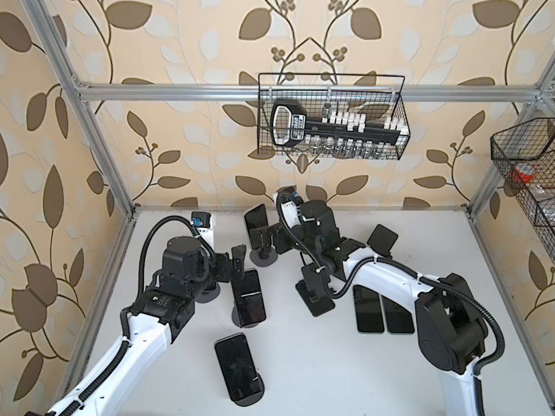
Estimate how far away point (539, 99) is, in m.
0.928
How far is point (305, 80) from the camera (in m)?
0.929
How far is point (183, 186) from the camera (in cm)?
119.9
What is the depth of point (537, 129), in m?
0.950
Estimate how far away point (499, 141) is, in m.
0.873
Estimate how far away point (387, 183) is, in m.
1.189
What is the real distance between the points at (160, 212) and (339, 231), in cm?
71.5
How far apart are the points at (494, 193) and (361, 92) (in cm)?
59.6
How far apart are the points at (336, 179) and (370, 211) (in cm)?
16.7
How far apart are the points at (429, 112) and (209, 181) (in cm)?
68.6
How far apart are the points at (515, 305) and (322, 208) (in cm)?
71.4
